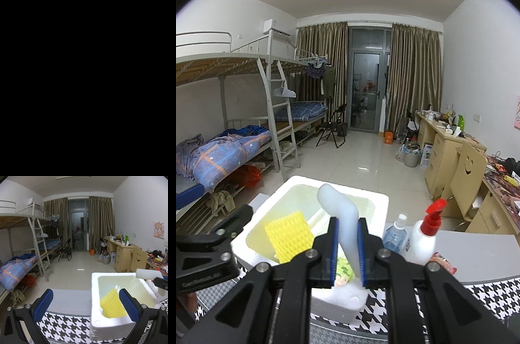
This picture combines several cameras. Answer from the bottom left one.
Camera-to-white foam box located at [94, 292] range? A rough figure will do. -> 7 in.
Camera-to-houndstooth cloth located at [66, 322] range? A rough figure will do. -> 9 in.
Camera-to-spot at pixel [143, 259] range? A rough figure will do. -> 33 in.
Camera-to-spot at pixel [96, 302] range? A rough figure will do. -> 6 in.
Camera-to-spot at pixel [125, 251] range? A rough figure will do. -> 62 in.
